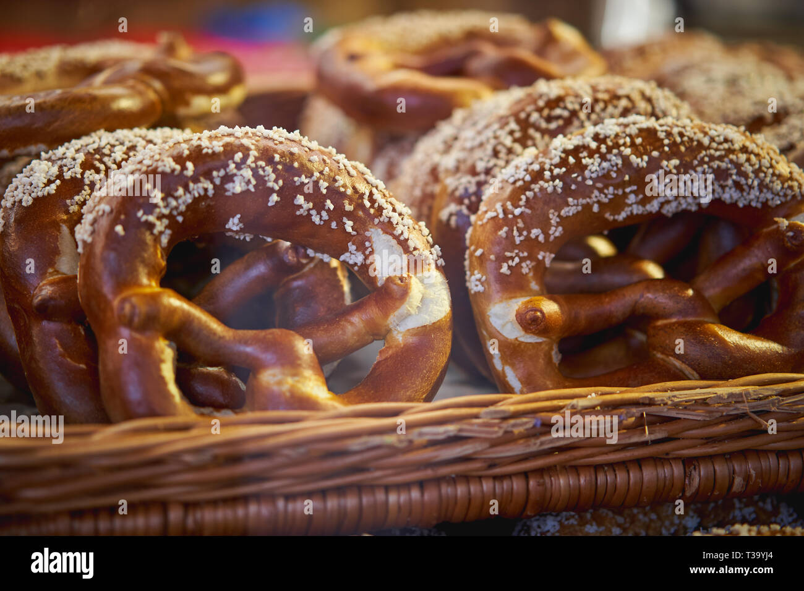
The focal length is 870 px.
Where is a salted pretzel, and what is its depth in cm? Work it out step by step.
Pixel: (272, 211)
Edges: (82, 259), (449, 297)
Size in the image = sqrt((449 - 82)^2 + (297 - 259)^2) = 369 px
Actual size: about 13.5 cm
Distance = focal length * actual size / size in the image = 870 * 13.5 / 369 = 31.8 cm
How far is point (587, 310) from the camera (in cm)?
35.2
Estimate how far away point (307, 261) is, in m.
0.357
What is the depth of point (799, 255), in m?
0.357
